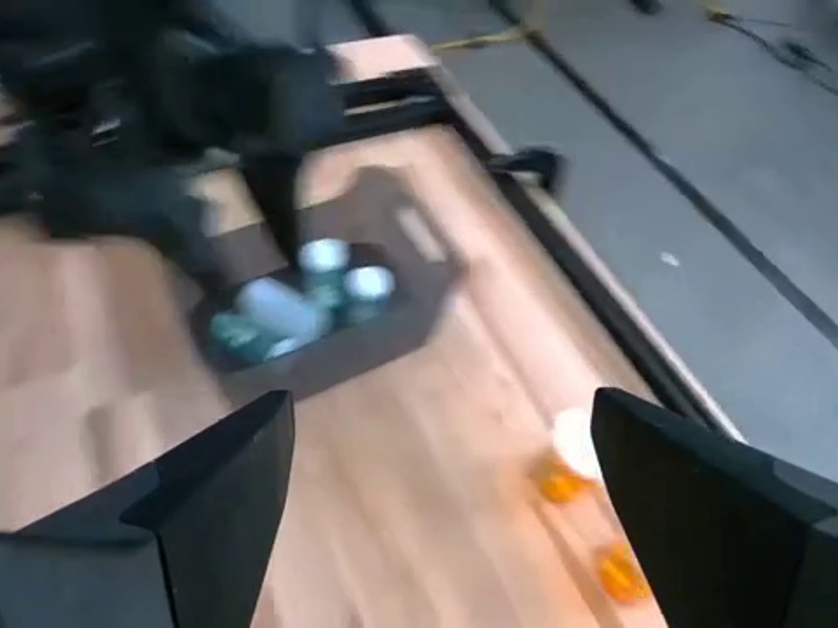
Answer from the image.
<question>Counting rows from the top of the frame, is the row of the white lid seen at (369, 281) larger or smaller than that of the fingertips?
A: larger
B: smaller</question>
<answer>B: smaller</answer>
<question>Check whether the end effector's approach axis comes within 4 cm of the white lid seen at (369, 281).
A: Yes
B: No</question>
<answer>B: No</answer>
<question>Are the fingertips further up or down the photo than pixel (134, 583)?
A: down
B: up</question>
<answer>B: up</answer>
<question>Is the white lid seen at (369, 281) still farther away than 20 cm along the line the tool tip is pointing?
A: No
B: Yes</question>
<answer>B: Yes</answer>
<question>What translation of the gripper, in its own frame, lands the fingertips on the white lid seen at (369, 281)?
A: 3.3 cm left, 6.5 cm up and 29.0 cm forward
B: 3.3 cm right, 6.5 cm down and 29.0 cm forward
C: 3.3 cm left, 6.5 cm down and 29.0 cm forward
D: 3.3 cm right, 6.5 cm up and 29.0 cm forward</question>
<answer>C: 3.3 cm left, 6.5 cm down and 29.0 cm forward</answer>
